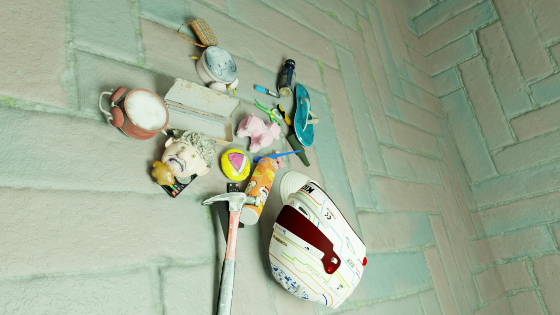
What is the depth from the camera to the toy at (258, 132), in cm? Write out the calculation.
Edges: (248, 150), (279, 125)
Actual span parallel to the image plane ~ 12.1 cm
Span in the image = sqrt((279 - 248)**2 + (150 - 125)**2) = 40 px
Focal length ~ 400 px
Depth = focal length * actual span / span in the image = 400 * 12.1 / 40 = 121.0 cm
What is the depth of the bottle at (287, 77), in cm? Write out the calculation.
Edges: (290, 59), (284, 96)
Actual span parallel to the image plane ~ 13.7 cm
Span in the image = sqrt((290 - 284)**2 + (96 - 59)**2) = 37 px
Depth = focal length * actual span / span in the image = 400 * 13.7 / 37 = 148.1 cm
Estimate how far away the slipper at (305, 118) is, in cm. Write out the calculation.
Edges: (306, 90), (303, 146)
Actual span parallel to the image plane ~ 19.9 cm
Span in the image = sqrt((306 - 303)**2 + (146 - 90)**2) = 56 px
Depth = focal length * actual span / span in the image = 400 * 19.9 / 56 = 142.1 cm
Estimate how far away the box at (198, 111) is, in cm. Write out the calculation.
Edges: (164, 100), (230, 121)
Actual span parallel to the image plane ~ 18.2 cm
Span in the image = sqrt((230 - 164)**2 + (121 - 100)**2) = 69 px
Depth = focal length * actual span / span in the image = 400 * 18.2 / 69 = 105.5 cm
